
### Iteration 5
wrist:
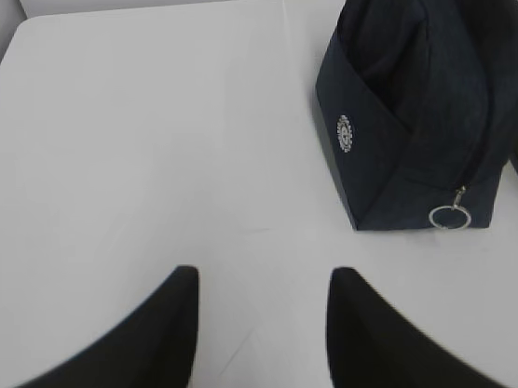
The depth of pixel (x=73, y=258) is 16.0 inches.
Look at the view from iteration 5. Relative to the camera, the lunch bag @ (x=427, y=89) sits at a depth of 11.8 inches.

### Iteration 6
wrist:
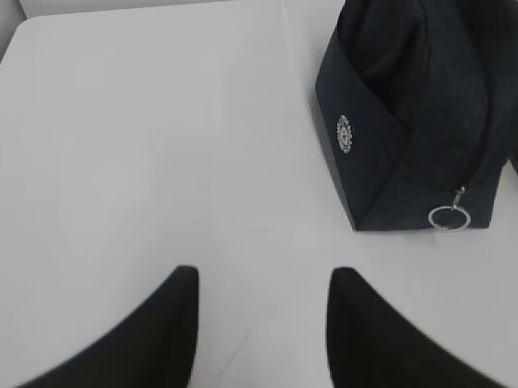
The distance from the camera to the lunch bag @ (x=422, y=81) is 11.9 inches.
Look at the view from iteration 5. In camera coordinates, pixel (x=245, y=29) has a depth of 24.5 inches.
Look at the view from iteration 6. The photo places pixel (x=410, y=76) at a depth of 12.5 inches.
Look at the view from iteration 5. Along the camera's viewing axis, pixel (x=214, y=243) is 16.2 inches out.
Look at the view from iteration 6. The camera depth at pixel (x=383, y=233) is 16.2 inches.
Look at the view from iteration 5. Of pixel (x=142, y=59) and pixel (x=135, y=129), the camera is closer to pixel (x=135, y=129).
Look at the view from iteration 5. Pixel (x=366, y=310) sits 3.7 inches from the camera.
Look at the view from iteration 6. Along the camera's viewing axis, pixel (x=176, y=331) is 3.6 inches out.
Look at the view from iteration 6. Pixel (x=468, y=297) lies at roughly 14.7 inches from the camera.
